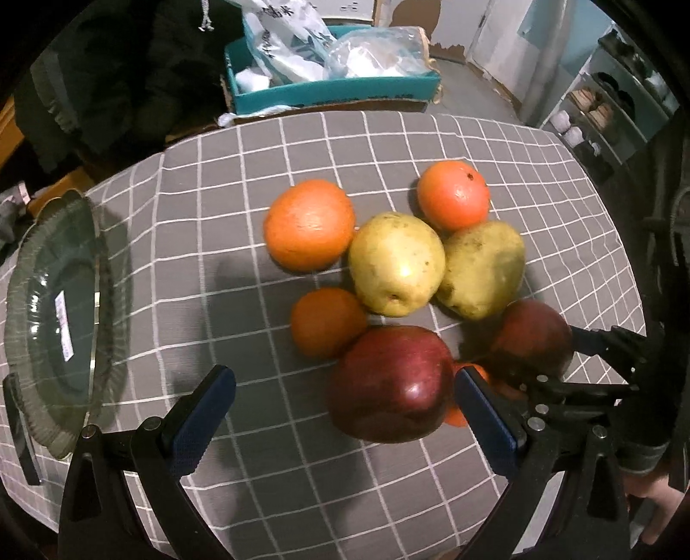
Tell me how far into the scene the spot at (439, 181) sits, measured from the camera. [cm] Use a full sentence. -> The depth of the spot at (439, 181) is 18.5 cm.
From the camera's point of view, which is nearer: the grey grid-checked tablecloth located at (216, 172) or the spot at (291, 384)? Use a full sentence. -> Comparing the grey grid-checked tablecloth located at (216, 172) and the spot at (291, 384), the smaller distance from the camera belongs to the spot at (291, 384).
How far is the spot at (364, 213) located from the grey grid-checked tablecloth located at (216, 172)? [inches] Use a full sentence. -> The Euclidean distance from the spot at (364, 213) to the grey grid-checked tablecloth located at (216, 172) measures 5.4 in.
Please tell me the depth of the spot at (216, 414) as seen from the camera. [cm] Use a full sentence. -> The camera is separated from the spot at (216, 414) by 8.7 cm.
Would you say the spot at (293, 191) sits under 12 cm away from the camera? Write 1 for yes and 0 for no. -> 0
